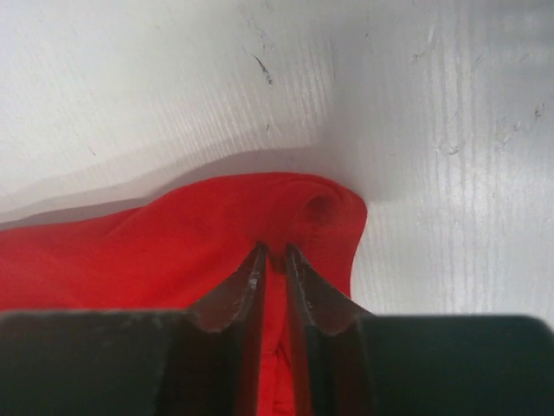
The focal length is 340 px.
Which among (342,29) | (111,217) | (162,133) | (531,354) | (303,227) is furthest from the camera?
(111,217)

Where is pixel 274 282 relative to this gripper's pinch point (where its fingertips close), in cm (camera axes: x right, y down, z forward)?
(0.0, 1.5, 0.8)

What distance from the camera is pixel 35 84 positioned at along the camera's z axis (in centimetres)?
18.3

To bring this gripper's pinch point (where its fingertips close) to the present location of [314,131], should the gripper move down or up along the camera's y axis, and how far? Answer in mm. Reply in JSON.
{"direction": "up", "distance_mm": 54}

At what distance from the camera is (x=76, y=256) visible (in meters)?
0.206

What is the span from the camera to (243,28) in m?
0.138

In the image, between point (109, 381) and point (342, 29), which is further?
point (342, 29)

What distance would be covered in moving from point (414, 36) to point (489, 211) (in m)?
0.080

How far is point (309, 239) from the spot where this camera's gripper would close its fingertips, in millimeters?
17

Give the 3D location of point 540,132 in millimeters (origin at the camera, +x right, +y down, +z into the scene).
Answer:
(98, -30, 125)

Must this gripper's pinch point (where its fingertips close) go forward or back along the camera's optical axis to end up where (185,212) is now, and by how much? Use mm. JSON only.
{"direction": "forward", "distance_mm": 21}

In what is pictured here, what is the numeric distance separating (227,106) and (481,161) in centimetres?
11.2

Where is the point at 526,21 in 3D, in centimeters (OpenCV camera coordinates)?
(8.2, -6.3, 11.1)

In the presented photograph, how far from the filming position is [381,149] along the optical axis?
14.6cm

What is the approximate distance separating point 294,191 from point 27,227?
7.74 inches

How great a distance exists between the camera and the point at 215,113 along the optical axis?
160mm

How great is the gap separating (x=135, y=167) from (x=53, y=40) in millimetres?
72

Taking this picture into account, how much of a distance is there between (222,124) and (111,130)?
0.221 ft

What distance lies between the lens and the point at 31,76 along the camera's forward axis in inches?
7.14

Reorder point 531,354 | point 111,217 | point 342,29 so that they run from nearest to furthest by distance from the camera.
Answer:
1. point 531,354
2. point 342,29
3. point 111,217

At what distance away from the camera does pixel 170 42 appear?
5.90 inches

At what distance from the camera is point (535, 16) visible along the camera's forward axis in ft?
0.361

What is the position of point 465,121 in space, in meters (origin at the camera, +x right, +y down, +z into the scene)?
(0.073, -0.035, 0.131)

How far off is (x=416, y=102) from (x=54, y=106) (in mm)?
188

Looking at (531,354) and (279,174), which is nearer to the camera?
(531,354)

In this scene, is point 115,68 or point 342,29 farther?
point 115,68

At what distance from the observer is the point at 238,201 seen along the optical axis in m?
0.157
